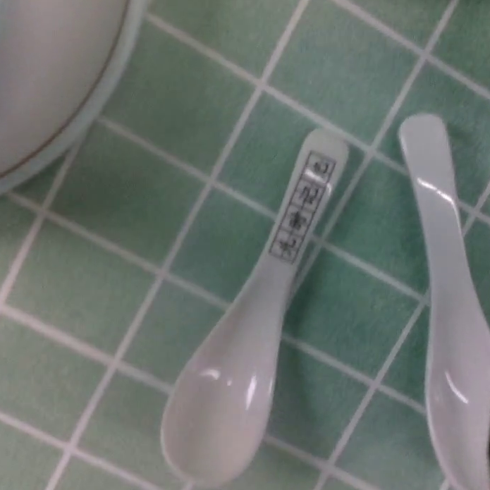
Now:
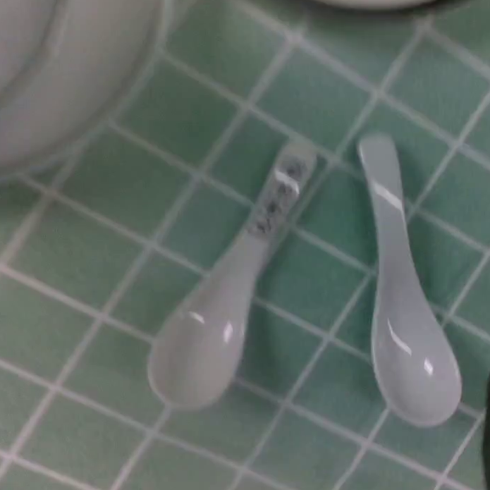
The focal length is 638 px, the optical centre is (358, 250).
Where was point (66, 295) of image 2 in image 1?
[70, 332]
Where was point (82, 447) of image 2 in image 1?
out of view
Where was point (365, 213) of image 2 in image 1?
[415, 225]
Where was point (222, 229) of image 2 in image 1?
[243, 251]
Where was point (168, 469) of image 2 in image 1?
out of view
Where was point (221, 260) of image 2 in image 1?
[241, 288]
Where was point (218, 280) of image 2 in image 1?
[238, 312]
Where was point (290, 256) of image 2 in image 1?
[324, 281]
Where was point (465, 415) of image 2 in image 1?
out of view
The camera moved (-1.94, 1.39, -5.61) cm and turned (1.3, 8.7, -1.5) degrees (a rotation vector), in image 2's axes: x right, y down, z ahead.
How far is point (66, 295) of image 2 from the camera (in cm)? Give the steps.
Same point in image 1: (70, 332)
Lens distortion: small
With the camera's turn undone = (70, 332) rotated by (-1.3, -8.7, 1.5) degrees = (-60, 345)
Shift in x = -60 - 66 = -126 px
Pixels from centre = -60 - 358 = -418 px
Depth = (focal length · move right - pixels from centre · move ahead) / shift = (638 · (-1.94) - (-418) · (-5.61)) / (-126) = (-1237.72 - 2344.98) / (-126) = -3582.7 / (-126) = 28.4 cm
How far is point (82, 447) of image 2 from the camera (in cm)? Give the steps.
Same point in image 1: out of view, so can't triangulate
Estimated depth ≈ 29.4 cm
